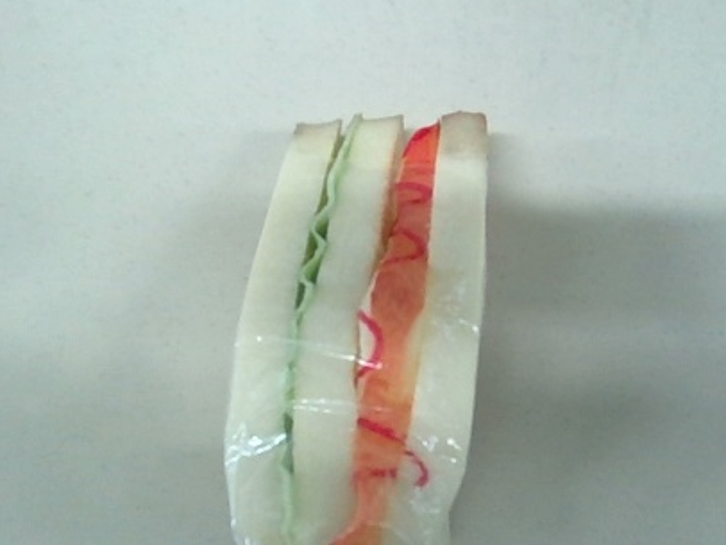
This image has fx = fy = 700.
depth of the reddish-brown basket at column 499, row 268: can't see any reddish-brown basket
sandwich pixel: column 358, row 358
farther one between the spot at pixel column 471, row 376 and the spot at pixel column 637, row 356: the spot at pixel column 637, row 356
